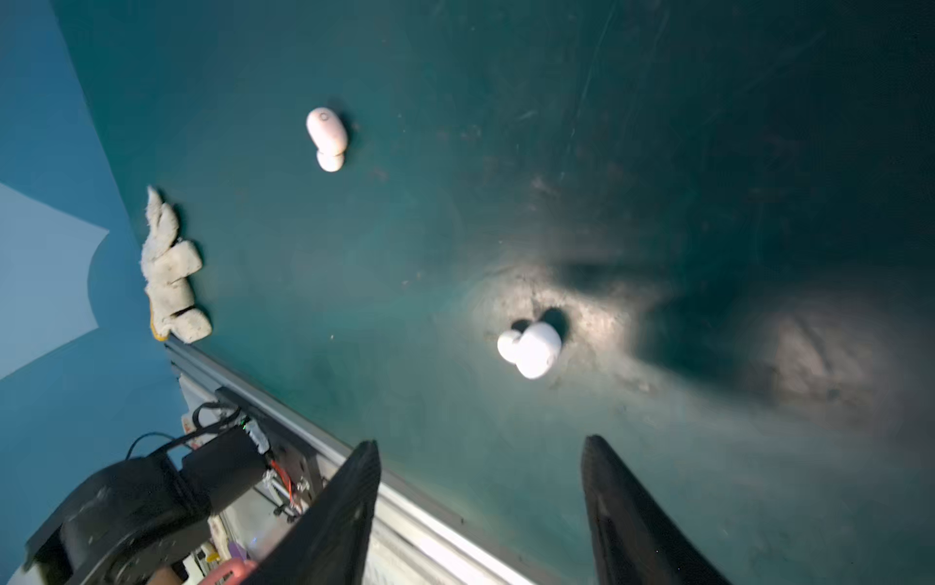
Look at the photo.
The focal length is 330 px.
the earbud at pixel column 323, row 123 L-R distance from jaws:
left 6.9 centimeters
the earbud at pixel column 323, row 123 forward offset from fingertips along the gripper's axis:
10.8 centimeters
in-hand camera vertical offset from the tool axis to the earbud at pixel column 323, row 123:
up 7.5 centimeters
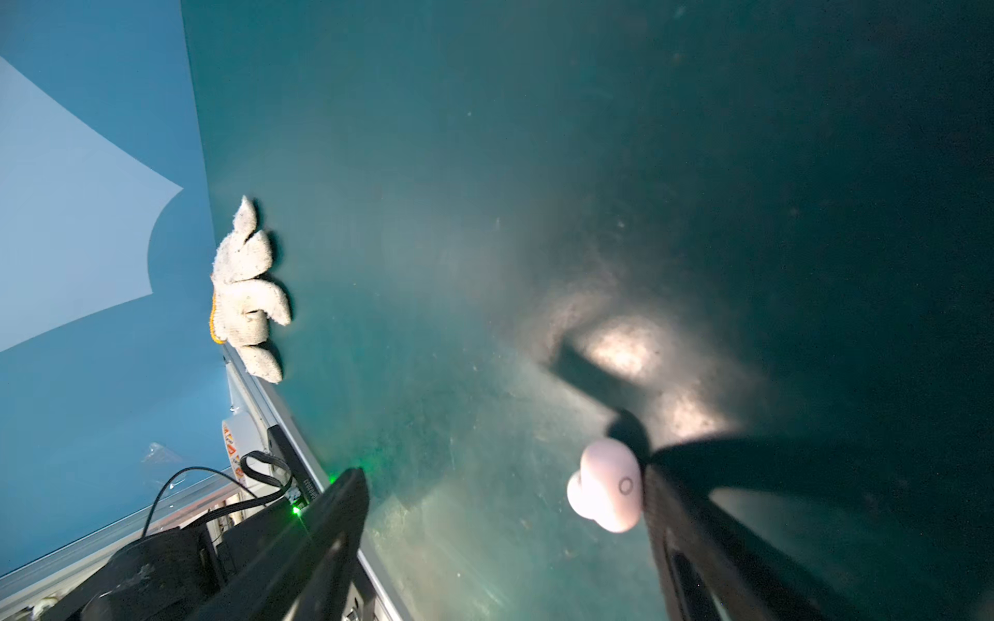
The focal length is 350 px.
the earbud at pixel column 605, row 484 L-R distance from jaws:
right 2.8 centimeters
